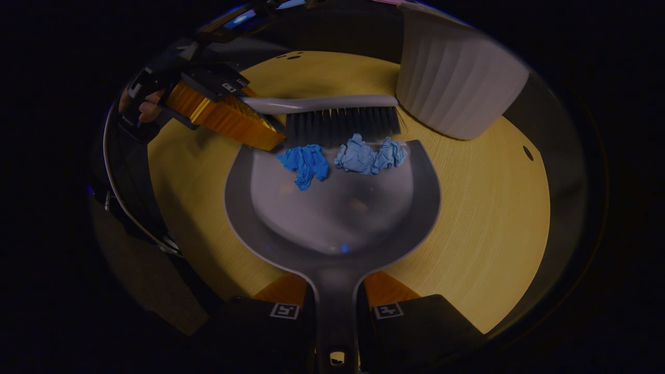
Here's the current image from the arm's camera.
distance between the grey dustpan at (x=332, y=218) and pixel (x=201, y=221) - 19 centimetres
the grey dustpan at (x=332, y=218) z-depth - 16 centimetres
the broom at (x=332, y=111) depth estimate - 16 centimetres
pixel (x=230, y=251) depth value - 16 centimetres
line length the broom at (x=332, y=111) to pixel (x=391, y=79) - 25 centimetres
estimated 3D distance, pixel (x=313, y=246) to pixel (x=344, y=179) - 8 centimetres
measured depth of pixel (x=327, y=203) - 16 centimetres
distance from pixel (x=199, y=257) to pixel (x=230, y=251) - 7 centimetres
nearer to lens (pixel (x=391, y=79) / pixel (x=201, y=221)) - Pixel (x=201, y=221)
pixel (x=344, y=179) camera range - 17 centimetres
